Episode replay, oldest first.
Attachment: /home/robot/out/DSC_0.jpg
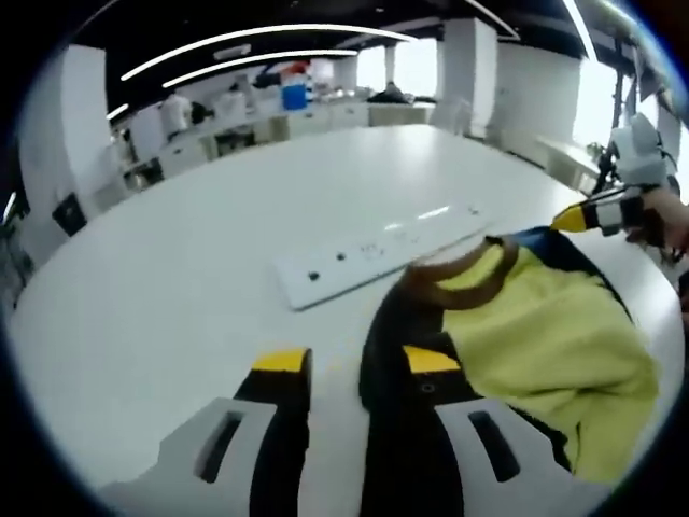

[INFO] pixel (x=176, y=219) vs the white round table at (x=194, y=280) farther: pixel (x=176, y=219)
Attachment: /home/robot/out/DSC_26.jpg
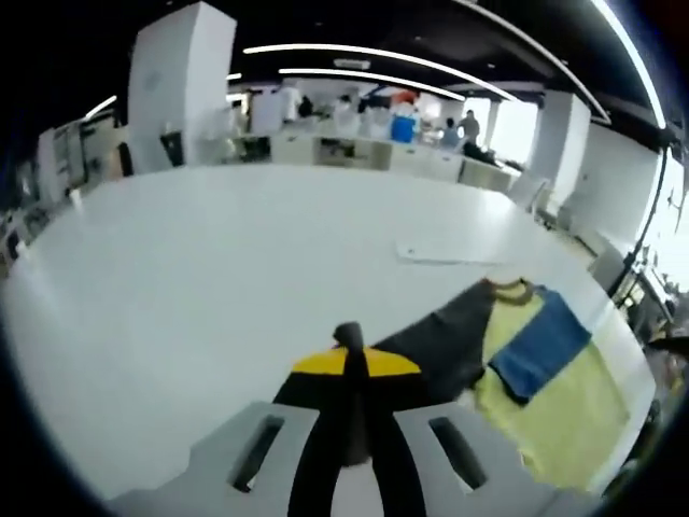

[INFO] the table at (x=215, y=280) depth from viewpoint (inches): 11.9
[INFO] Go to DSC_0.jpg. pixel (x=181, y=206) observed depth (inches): 13.4
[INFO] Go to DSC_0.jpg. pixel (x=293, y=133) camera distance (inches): 67.7
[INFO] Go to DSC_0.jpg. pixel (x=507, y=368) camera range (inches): 4.3
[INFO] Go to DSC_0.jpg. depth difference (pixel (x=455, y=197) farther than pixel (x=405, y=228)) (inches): 2.5
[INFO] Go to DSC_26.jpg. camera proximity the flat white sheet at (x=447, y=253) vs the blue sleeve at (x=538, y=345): blue sleeve
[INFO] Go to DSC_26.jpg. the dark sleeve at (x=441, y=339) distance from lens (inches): 10.3
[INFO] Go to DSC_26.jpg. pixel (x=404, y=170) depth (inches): 84.6
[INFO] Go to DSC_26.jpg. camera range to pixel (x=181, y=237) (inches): 14.9
